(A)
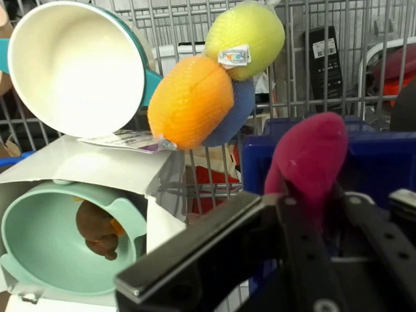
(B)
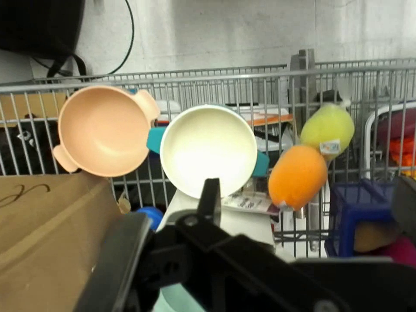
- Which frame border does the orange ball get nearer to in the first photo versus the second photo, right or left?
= left
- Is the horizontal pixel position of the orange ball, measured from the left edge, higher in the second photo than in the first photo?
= yes
